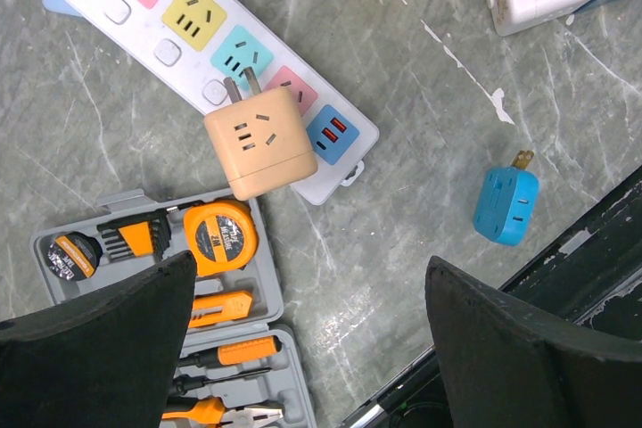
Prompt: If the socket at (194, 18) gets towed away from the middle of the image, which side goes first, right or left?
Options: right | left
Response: left

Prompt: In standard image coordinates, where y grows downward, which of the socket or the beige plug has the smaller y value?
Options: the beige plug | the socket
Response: the socket

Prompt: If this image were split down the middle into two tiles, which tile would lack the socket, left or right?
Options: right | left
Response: right

